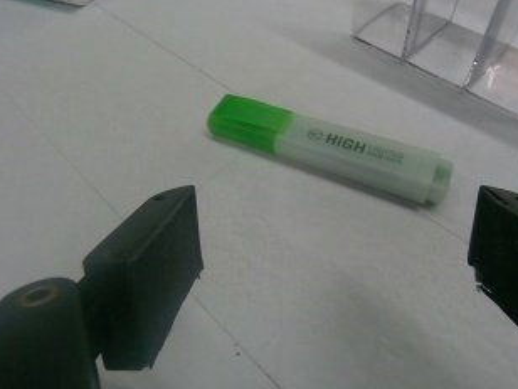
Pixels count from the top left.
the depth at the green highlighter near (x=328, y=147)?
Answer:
Maybe 17.3 cm.
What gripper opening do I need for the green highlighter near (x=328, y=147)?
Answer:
Around 2.4 cm across.
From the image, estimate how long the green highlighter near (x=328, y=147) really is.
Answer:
It comes to about 11.9 cm.
